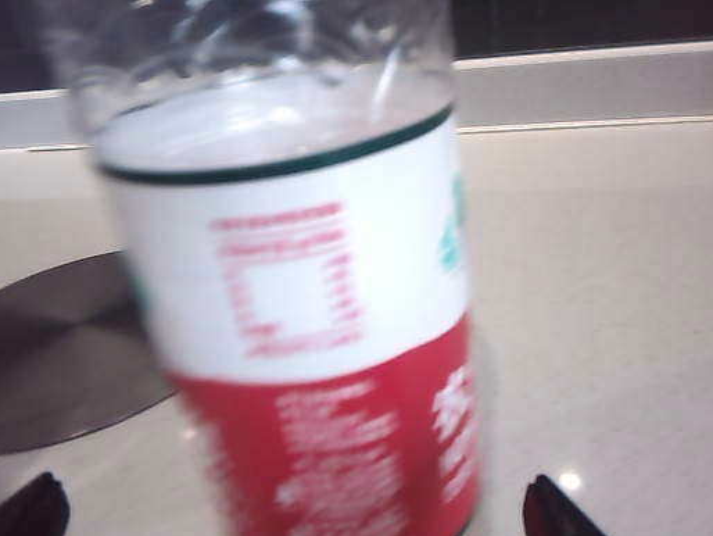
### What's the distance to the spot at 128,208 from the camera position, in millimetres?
101 millimetres.

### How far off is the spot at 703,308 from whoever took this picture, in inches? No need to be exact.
10 inches.

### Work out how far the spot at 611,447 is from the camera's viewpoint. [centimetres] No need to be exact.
20 centimetres.

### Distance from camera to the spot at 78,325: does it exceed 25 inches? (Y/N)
N.

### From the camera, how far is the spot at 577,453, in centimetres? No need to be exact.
20 centimetres.

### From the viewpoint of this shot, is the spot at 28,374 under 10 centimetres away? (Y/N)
N.

